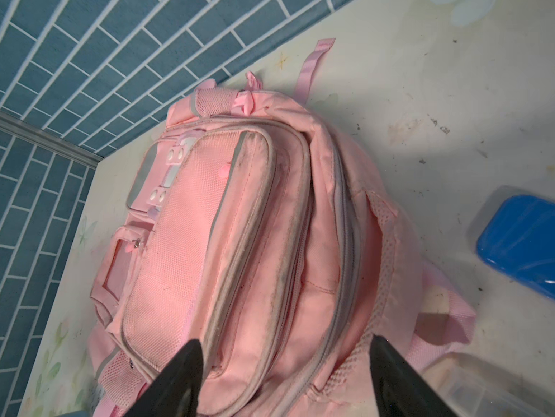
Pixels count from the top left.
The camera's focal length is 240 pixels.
<question>Could you tell me how far to the left or right the bag at pixel (262, 257) is from the fingers?</question>
<answer>Left: 1.1 centimetres.</answer>
<question>How far should I advance the hand so its fingertips are level with the bag at pixel (262, 257)?</question>
<answer>About 7.7 centimetres.</answer>
